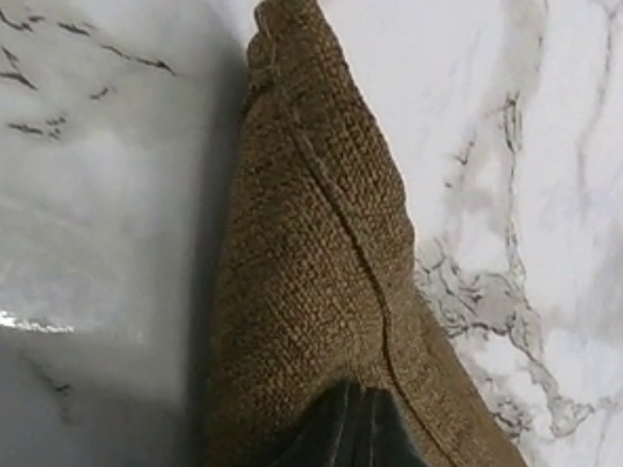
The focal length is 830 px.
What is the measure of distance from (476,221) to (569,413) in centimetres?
9.1

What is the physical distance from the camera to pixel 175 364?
12.1 cm

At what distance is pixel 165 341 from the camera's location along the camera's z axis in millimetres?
119

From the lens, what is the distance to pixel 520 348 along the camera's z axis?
207 millimetres

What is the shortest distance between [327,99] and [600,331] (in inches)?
6.44

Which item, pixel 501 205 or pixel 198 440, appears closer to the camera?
pixel 198 440

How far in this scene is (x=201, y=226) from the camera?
0.398 feet

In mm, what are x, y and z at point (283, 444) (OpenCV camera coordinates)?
(-4, 31, 120)

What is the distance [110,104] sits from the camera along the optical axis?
108 mm

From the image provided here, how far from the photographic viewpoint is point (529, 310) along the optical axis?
207mm

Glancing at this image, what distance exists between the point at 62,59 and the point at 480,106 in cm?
9.8

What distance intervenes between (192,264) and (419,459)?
0.141 feet

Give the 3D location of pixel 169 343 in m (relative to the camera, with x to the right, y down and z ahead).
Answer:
(-0.020, 0.016, 0.119)

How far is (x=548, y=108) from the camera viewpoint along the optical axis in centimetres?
19.9

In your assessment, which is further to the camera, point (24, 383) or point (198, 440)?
point (198, 440)

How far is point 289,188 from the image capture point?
11.9 cm

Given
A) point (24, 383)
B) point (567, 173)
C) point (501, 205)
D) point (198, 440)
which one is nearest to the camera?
point (24, 383)

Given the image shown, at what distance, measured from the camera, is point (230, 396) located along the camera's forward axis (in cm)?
12.0

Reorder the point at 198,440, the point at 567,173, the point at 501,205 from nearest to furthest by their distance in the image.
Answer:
the point at 198,440
the point at 501,205
the point at 567,173

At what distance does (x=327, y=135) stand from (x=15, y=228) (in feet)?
0.144

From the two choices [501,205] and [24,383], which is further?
[501,205]

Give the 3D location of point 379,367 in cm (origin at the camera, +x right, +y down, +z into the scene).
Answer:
(1.2, 2.4, 14.4)

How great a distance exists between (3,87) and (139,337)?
37 mm
